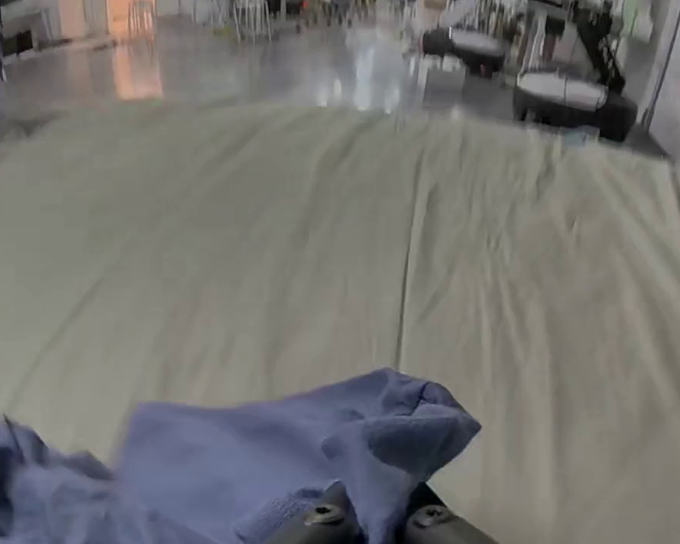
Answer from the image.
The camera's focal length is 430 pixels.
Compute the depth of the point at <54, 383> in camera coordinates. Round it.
10 inches
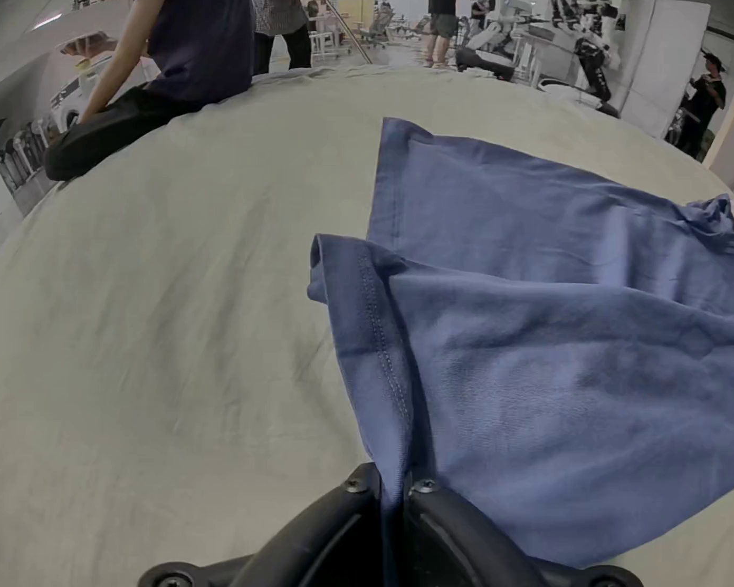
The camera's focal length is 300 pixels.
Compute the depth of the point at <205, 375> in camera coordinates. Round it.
5 inches
